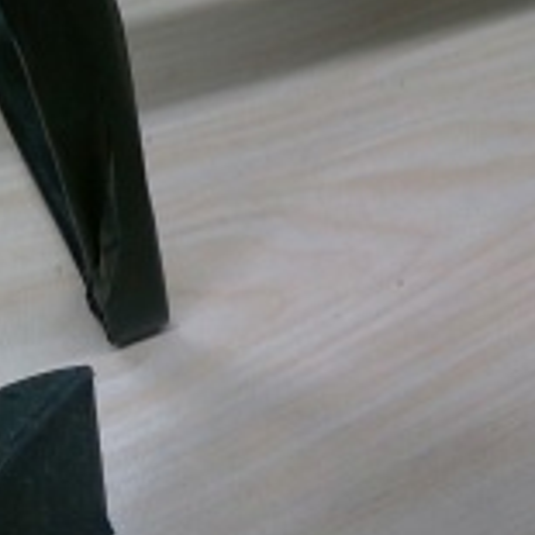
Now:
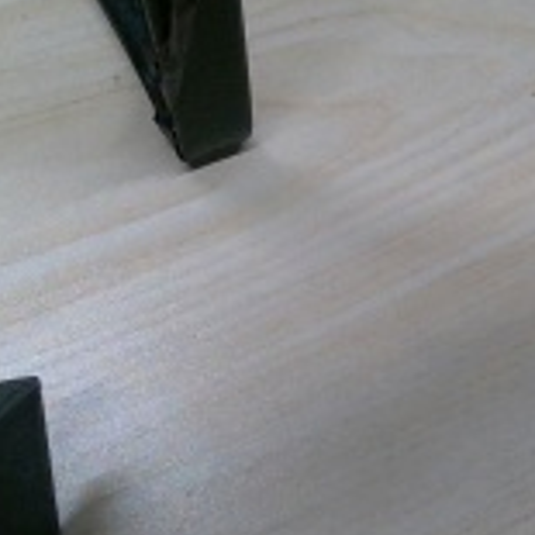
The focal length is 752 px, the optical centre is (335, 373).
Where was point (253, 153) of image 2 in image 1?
[171, 334]
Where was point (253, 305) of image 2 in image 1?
[168, 464]
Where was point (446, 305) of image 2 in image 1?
[324, 462]
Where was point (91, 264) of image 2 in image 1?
hidden
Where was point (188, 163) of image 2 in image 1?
[116, 344]
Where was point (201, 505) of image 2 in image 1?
out of view
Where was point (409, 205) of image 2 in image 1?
[296, 377]
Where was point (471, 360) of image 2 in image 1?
[342, 508]
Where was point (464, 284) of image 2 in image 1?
[339, 444]
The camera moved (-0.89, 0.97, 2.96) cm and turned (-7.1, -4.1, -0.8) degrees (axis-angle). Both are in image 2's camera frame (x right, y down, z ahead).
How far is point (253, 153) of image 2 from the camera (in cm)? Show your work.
Match in image 1: (171, 334)
Lens distortion: small
Corrected for the turn = (171, 334) rotated by (7.1, 4.1, 0.8) degrees = (226, 239)
Disparity in y = 239 - 153 = 86 px
Pixels from centre = 239 - 373 = -134 px
Depth = (focal length * move down - pixels from centre * move ahead) / disparity = (752 * 0.97 - (-134) * 2.96) / 86 = (729.44 - (-396.64)) / 86 = 1126.08 / 86 = 13.1 cm
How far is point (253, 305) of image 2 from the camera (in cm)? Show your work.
Match in image 1: (168, 464)
Lens distortion: small
Corrected for the turn = (168, 464) rotated by (7.1, 4.1, 0.8) degrees = (224, 368)
Disparity in y = 368 - 305 = 63 px
Pixels from centre = 368 - 373 = -5 px
Depth = (focal length * move down - pixels from centre * move ahead) / disparity = (752 * 0.97 - (-5) * 2.96) / 63 = (729.44 - (-14.8)) / 63 = 744.24 / 63 = 11.8 cm
